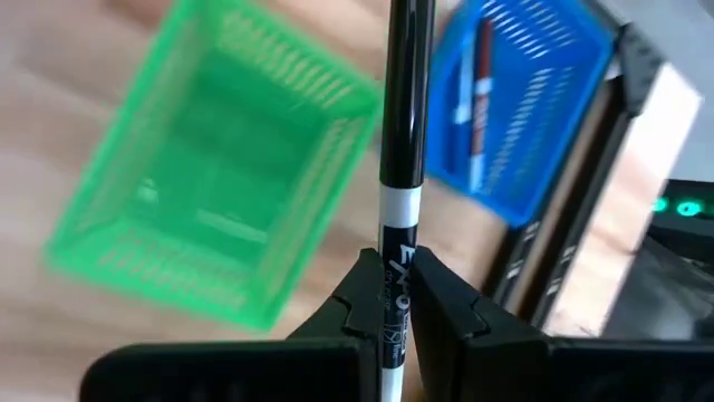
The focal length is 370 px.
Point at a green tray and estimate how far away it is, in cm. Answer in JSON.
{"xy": [212, 212], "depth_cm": 23.1}
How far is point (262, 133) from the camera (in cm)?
23.6
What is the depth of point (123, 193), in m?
0.20
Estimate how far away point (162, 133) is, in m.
0.21
